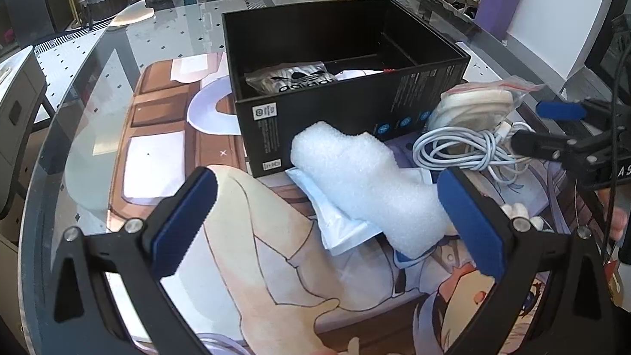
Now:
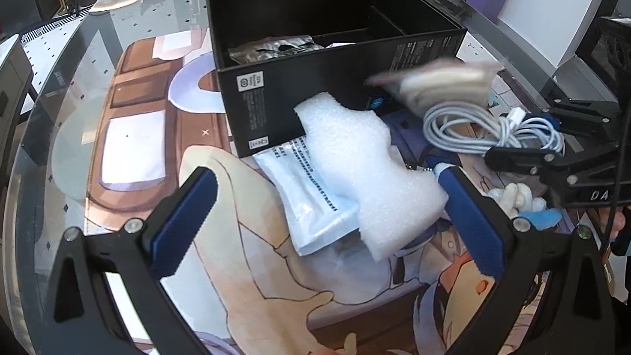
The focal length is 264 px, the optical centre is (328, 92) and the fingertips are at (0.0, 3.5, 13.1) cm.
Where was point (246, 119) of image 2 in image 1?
[260, 144]
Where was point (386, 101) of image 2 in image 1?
[392, 127]
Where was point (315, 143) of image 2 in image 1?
[324, 167]
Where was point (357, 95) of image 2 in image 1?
[365, 121]
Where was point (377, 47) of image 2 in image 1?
[384, 78]
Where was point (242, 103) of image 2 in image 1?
[257, 130]
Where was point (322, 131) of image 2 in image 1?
[331, 156]
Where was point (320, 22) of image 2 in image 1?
[332, 48]
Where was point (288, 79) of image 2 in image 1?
[300, 108]
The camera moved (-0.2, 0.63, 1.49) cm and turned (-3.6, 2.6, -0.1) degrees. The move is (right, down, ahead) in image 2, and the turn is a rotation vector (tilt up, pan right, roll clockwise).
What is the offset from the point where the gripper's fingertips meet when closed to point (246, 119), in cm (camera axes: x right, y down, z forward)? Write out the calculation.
In image 1: (260, 144)
Lens distortion: small
Without the rotation = (260, 144) rotated by (3.6, -2.6, 0.1) degrees = (248, 127)
Parallax in y = 127 - 119 = 8 px, too small to triangulate
Depth by eye ≈ 13.8 cm
Right of the camera ≈ -4.5 cm
Down from the camera ≈ 1.5 cm
Offset = (right, down, depth) - fingertips = (-4.5, 1.5, 13.8) - (0.0, 3.5, 13.1) = (-4.5, -2.0, 0.7) cm
Is that point where the fingertips would close? maybe
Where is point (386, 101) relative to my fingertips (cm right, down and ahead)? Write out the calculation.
In image 1: (392, 127)
Lens distortion: small
Without the rotation = (392, 127) rotated by (3.6, -2.6, 0.1) degrees = (379, 110)
Parallax in y = 110 - 101 = 9 px, too small to triangulate
Depth by eye ≈ 18.8 cm
Right of the camera = (x - centre x) * depth / focal length = (386 - 328) * 18.8 / 264 = 4.1 cm
Down from the camera = (y - centre y) * depth / focal length = (101 - 92) * 18.8 / 264 = 0.6 cm
Offset = (right, down, depth) - fingertips = (4.1, 0.6, 18.8) - (0.0, 3.5, 13.1) = (4.1, -2.9, 5.7) cm
Is that point where the fingertips would close? no
